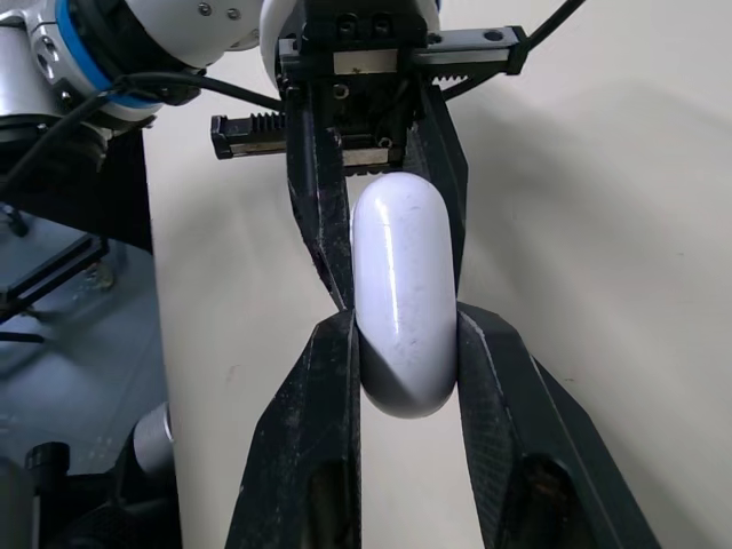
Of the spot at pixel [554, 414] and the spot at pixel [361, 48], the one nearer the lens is the spot at pixel [554, 414].
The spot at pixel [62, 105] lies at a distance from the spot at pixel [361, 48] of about 17.0 centimeters.
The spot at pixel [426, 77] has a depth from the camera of 14.0 centimeters.
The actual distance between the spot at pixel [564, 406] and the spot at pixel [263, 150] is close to 15.5 centimeters.
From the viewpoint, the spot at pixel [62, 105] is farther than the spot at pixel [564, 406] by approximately 14.9 centimeters.
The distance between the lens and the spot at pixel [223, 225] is 31.2 centimeters.
